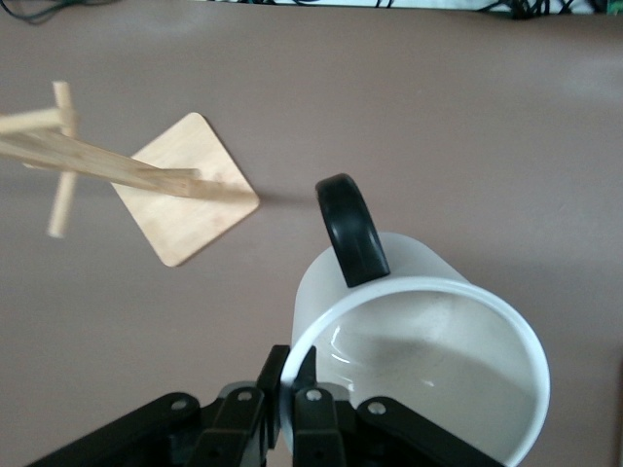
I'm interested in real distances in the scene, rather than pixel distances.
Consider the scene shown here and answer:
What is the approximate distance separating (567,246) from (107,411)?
0.667m

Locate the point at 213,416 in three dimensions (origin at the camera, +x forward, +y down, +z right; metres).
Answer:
(0.113, 0.054, -0.030)

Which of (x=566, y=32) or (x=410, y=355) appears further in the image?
(x=566, y=32)

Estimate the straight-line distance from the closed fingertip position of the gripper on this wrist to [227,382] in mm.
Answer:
398

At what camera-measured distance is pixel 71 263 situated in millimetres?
542

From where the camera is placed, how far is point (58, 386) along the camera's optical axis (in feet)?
1.781

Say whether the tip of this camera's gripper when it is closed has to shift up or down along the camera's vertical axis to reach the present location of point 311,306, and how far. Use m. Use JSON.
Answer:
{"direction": "up", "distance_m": 0.036}

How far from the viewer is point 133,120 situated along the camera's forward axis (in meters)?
0.533

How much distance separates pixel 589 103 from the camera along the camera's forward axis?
0.478 m

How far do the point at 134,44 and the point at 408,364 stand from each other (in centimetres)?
56.5

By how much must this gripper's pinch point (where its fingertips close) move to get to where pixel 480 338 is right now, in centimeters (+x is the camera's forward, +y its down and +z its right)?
(1.3, -1.5, 8.9)

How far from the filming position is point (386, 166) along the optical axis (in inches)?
19.74

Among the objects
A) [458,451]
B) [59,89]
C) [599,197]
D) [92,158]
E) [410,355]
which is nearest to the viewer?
[458,451]

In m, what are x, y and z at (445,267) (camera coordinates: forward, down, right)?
(0.144, 0.011, 0.050)

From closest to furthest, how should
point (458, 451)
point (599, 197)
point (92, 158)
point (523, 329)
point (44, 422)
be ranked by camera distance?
point (458, 451)
point (523, 329)
point (92, 158)
point (599, 197)
point (44, 422)

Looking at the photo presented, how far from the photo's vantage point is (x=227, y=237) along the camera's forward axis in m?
0.521

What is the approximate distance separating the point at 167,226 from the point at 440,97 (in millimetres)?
406

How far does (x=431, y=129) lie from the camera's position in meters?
0.496

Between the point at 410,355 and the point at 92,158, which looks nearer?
the point at 410,355

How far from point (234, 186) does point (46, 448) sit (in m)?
0.470

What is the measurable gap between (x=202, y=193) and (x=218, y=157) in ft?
0.176

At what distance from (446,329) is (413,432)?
0.116 m

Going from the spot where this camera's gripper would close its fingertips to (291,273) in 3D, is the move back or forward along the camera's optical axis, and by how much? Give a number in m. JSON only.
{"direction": "forward", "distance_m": 0.348}

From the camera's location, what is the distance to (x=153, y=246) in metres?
0.523

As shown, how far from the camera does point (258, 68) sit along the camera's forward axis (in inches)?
20.35

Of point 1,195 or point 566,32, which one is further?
point 1,195

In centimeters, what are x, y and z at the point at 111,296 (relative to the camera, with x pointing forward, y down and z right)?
(53.6, 8.4, -29.1)
